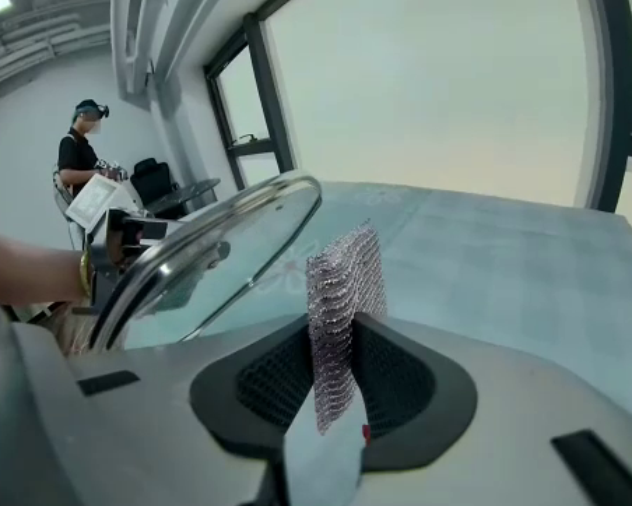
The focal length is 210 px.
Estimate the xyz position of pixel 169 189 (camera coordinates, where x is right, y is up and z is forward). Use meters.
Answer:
(-1.882, 0.731, 2.355)

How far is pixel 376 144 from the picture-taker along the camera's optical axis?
911mm

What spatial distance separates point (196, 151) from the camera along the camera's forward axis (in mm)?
1811

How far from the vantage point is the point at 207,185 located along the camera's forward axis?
1.609 m

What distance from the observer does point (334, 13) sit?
591 millimetres

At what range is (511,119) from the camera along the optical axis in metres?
0.458

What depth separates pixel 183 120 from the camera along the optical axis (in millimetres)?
1715

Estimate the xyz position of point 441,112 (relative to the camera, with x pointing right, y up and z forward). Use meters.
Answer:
(0.487, 0.531, 0.618)

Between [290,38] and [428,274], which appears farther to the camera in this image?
[290,38]

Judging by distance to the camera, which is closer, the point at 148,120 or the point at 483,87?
the point at 483,87

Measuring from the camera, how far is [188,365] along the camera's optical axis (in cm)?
6.4

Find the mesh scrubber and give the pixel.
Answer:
[347, 273]

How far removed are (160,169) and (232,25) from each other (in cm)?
198.1

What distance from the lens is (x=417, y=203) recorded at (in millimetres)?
498

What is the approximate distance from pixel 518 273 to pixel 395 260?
203mm

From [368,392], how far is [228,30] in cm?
189.1

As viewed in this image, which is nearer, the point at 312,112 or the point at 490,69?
the point at 490,69

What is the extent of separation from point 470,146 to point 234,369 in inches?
36.94
